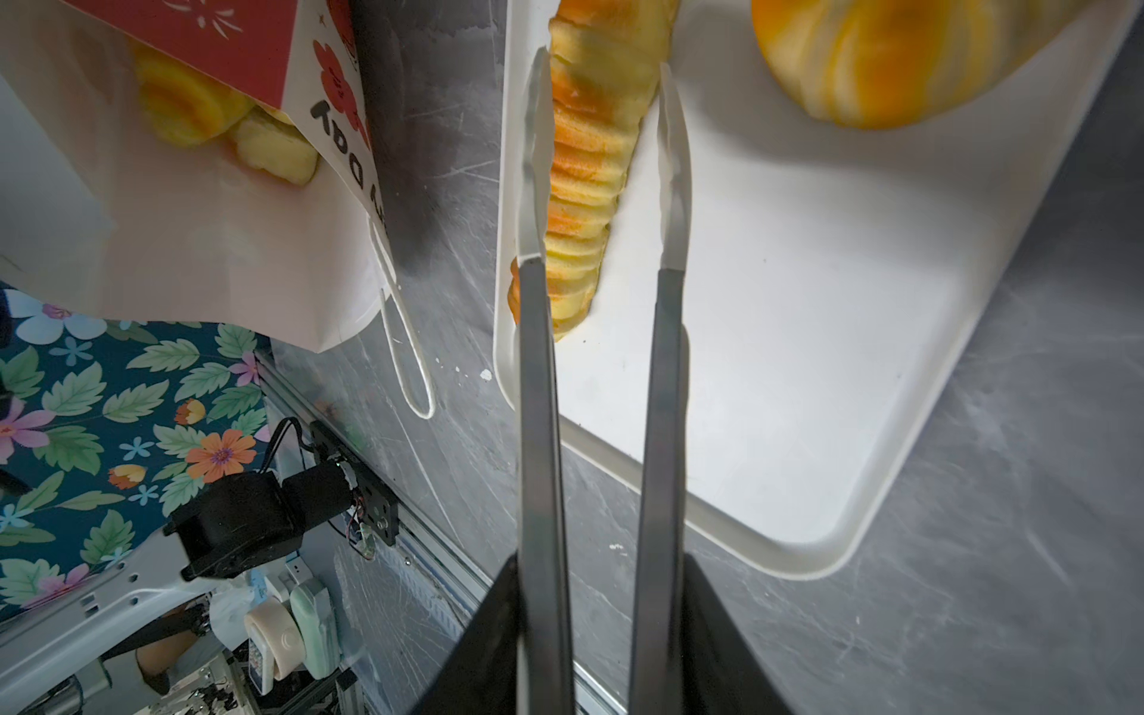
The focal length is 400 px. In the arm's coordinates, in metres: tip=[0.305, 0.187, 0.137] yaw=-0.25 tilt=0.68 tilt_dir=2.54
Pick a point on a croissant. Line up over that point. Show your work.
Croissant: at (609, 36)
Going straight down, the gripper lands at: (749, 406)
Gap right in the image ~ -0.053 m
Gap up in the image ~ 0.142 m
Image right, in the arm's axes = (cos(yaw), sin(yaw)) = (cos(-0.25), sin(-0.25)) = (0.969, -0.247)
Image up, in the arm's axes = (-sin(yaw), cos(yaw)) = (0.247, 0.969)
Move = gap right * image right + gap up * image up = -0.053 * (0.969, -0.247) + 0.142 * (0.247, 0.969) = (-0.016, 0.151) m
New position = tip + move = (0.305, 0.187) + (-0.016, 0.151) = (0.289, 0.338) m
Distance to move = sqrt((-0.016)**2 + 0.151**2) = 0.152 m
Lined up to begin with (within 0.02 m)? 0.152 >= 0.02, so no
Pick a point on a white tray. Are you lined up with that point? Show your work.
White tray: at (855, 234)
Going straight down, the gripper lands at: (749, 406)
Gap right in the image ~ 0.033 m
Gap up in the image ~ 0.073 m
Image right, in the arm's axes = (cos(yaw), sin(yaw)) = (cos(-0.25), sin(-0.25)) = (0.969, -0.247)
Image up, in the arm's axes = (-sin(yaw), cos(yaw)) = (0.247, 0.969)
Move = gap right * image right + gap up * image up = 0.033 * (0.969, -0.247) + 0.073 * (0.247, 0.969) = (0.050, 0.063) m
New position = tip + move = (0.305, 0.187) + (0.050, 0.063) = (0.355, 0.250) m
Distance to move = sqrt(0.050**2 + 0.063**2) = 0.080 m
Lined up (within 0.02 m)? 0.080 >= 0.02, so no
